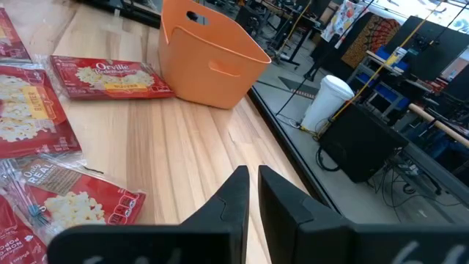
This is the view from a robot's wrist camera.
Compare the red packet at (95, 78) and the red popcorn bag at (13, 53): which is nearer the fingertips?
The red packet.
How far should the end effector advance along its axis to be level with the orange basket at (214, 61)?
29.9 centimeters.
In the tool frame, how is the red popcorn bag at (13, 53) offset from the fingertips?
Left by 30.3 centimeters; up by 4.5 centimeters; forward by 23.4 centimeters.
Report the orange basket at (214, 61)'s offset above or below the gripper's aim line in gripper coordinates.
Up by 3.0 centimeters.
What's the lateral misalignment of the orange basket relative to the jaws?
Left by 4.1 centimeters.
